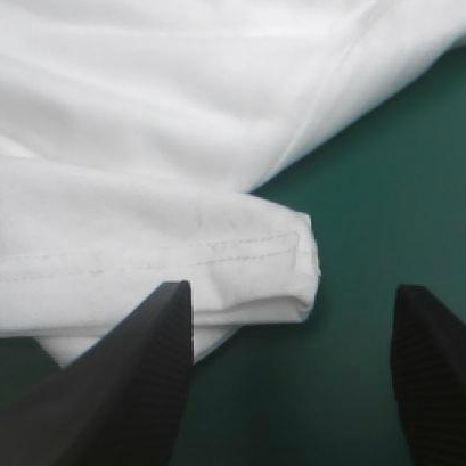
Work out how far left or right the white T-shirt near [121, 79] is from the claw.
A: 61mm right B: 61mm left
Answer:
B: 61mm left
